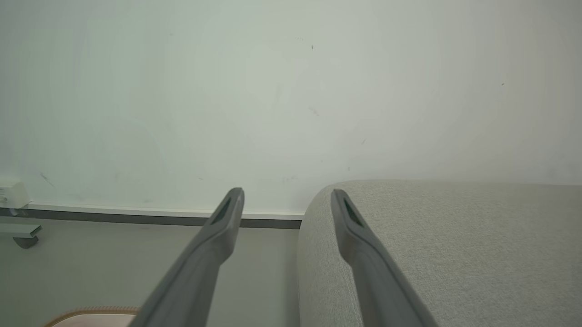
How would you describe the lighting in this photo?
Dim and fairly even, with a slight greenish tint.

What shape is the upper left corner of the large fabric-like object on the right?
It is rounded, curving smoothly from the top down into the side.

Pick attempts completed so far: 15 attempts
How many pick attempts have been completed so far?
15 attempts

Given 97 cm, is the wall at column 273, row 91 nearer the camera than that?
yes

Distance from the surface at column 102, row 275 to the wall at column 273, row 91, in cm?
72

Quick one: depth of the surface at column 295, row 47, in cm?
57

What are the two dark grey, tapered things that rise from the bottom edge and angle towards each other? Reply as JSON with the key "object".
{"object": "gripper fingers"}

